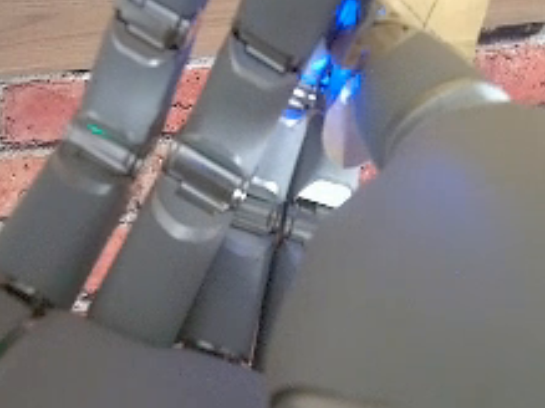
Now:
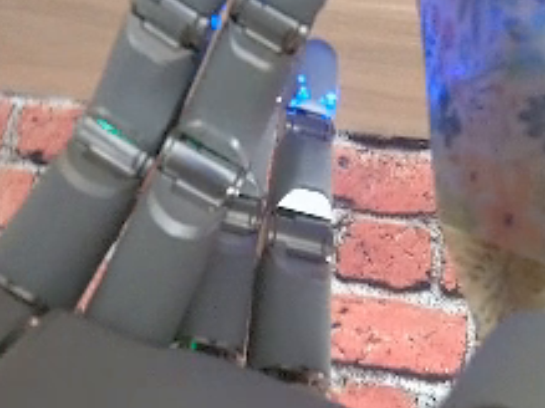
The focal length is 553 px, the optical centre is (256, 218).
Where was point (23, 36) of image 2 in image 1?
[95, 5]
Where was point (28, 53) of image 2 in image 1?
[100, 23]
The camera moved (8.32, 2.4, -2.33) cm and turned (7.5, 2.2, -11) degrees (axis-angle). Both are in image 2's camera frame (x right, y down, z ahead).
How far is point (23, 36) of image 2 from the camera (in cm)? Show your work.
Same point in image 1: (95, 5)
Lens distortion: small, but non-square pixels can throw off triangulation
Depth ≈ 48.3 cm
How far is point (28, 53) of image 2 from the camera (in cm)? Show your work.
Same point in image 1: (100, 23)
Lens distortion: small, but non-square pixels can throw off triangulation
Depth ≈ 50.6 cm
